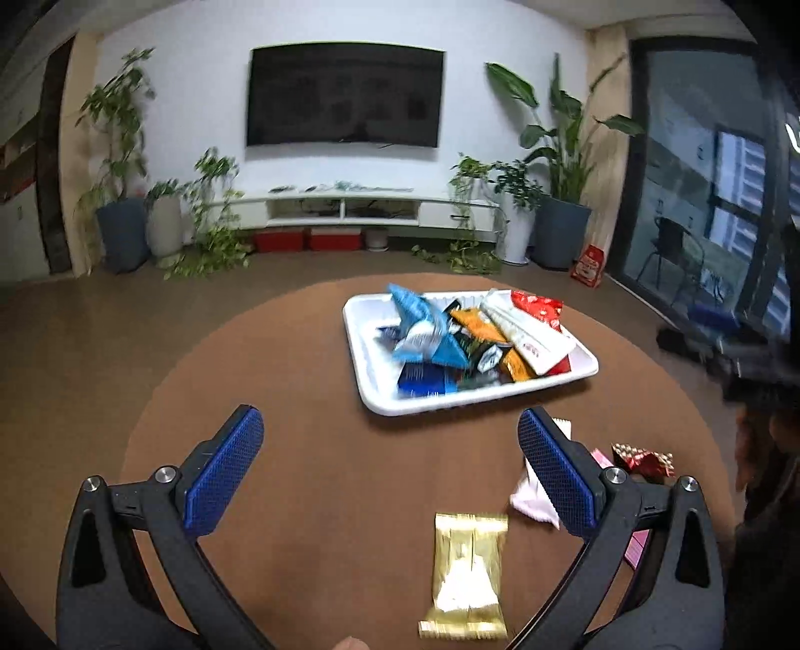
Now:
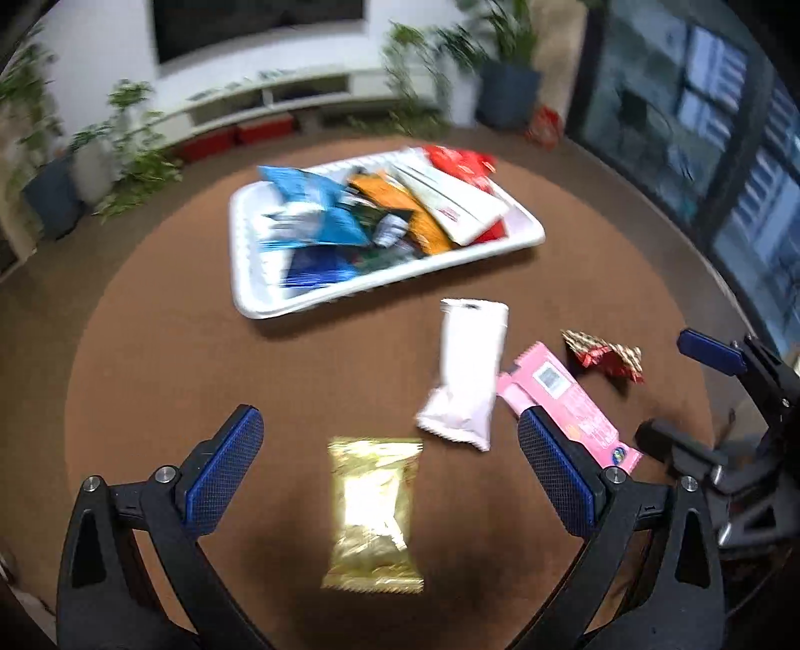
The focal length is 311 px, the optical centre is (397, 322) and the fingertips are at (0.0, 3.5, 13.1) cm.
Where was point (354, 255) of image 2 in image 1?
[459, 374]
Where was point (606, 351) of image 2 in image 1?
[646, 454]
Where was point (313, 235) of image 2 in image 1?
[431, 353]
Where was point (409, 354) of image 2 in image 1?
[498, 459]
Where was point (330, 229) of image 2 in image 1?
[444, 350]
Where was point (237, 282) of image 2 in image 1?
[360, 379]
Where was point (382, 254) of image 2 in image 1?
[477, 377]
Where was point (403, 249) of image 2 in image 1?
[493, 375]
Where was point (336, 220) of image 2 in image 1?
[450, 344]
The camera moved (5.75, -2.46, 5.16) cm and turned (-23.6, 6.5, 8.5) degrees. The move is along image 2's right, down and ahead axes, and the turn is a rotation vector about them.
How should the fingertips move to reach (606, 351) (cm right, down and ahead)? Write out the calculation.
Match in image 1: (646, 454)
Lens distortion: too large to triangulate
Estimated depth ~ 22.2 cm
Right of the camera ~ 18.0 cm
Down from the camera ~ 2.5 cm
Offset = (right, down, depth) - fingertips = (18.0, 2.5, 22.2) - (0.0, 3.5, 13.1) = (18.0, -1.0, 9.1) cm
Between the fingers? no
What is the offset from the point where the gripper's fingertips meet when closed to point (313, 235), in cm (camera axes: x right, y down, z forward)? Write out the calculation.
Match in image 1: (431, 353)
Lens distortion: small
With the camera's turn undone = (431, 353) rotated by (23.6, -6.5, -8.5) degrees = (390, 219)
Shift in x = 390 - 313 = 77 px
Pixels from centre = 390 - 397 = -7 px
Depth = (focal length * move right - pixels from centre * move ahead) / shift = (311 * 5.75 - (-7) * 5.16) / 77 = (1788.25 - (-36.12)) / 77 = 1824.37 / 77 = 23.7 cm
Right of the camera ~ -6.8 cm
Down from the camera ~ -7.0 cm
Offset = (right, down, depth) - fingertips = (-6.8, -7.0, 23.7) - (0.0, 3.5, 13.1) = (-6.8, -10.5, 10.6) cm
Between the fingers? no
